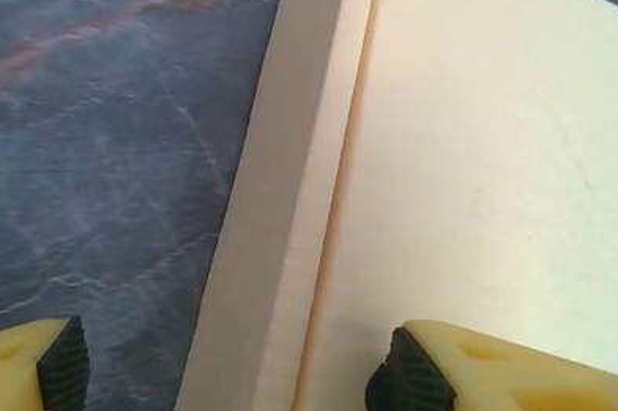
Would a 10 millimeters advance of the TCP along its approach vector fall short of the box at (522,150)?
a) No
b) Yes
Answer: b)
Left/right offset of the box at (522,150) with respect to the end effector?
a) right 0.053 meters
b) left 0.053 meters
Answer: a)
